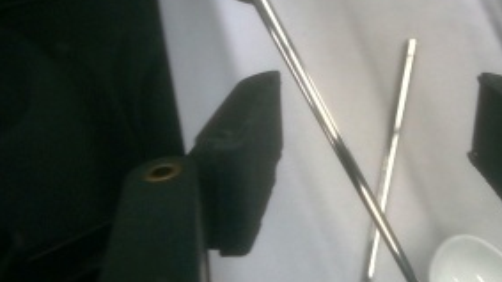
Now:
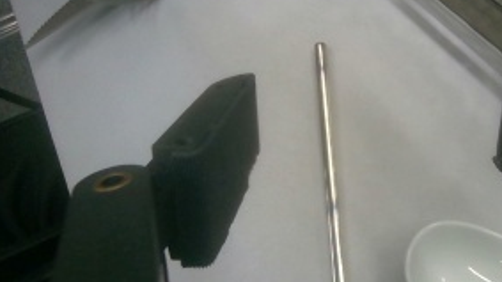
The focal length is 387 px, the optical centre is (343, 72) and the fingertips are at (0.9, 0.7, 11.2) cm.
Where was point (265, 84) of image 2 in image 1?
[352, 61]
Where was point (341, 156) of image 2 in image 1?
[402, 148]
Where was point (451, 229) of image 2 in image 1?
[472, 244]
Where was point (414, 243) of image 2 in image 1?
[440, 251]
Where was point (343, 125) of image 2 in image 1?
[410, 121]
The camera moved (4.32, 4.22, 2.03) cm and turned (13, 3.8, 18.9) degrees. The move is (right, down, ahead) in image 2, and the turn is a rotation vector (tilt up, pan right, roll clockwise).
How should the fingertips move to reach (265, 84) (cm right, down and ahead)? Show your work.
Same point in image 1: (352, 61)
Lens distortion: small
Corrected for the turn = (352, 61) rotated by (-13, -3.8, -18.9) degrees = (337, 150)
Disparity in x = 337 - 265 = 72 px
Pixels from centre = 337 - 343 = -6 px
Depth = (focal length * move right - pixels from centre * move ahead) / disparity = (387 * 4.32 - (-6) * 2.03) / 72 = (1671.84 - (-12.18)) / 72 = 1684.02 / 72 = 23.4 cm
Right of the camera = (x - centre x) * depth / focal length = (265 - 343) * 23.4 / 387 = -4.7 cm
Down from the camera = (y - centre y) * depth / focal length = (84 - 72) * 23.4 / 387 = 0.7 cm
From the fingertips = (right, down, depth) - fingertips = (-4.7, 0.7, 23.4) - (0.9, 0.7, 11.2) = (-5.6, 0.0, 12.2) cm
Between the fingers? no
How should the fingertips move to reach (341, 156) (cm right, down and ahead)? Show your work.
Same point in image 1: (402, 148)
Lens distortion: small
Corrected for the turn = (402, 148) rotated by (-13, -3.8, -18.9) degrees = (417, 221)
Disparity in x = 417 - 341 = 76 px
Pixels from centre = 417 - 343 = 74 px
Depth = (focal length * move right - pixels from centre * move ahead) / disparity = (387 * 4.32 - 74 * 2.03) / 76 = (1671.84 - 150.22) / 76 = 1521.62 / 76 = 20.0 cm
Right of the camera = (x - centre x) * depth / focal length = (341 - 343) * 20.0 / 387 = -0.1 cm
Down from the camera = (y - centre y) * depth / focal length = (156 - 72) * 20.0 / 387 = 4.3 cm
From the fingertips = (right, down, depth) - fingertips = (-0.1, 4.3, 20.0) - (0.9, 0.7, 11.2) = (-1.0, 3.6, 8.8) cm
Between the fingers? no
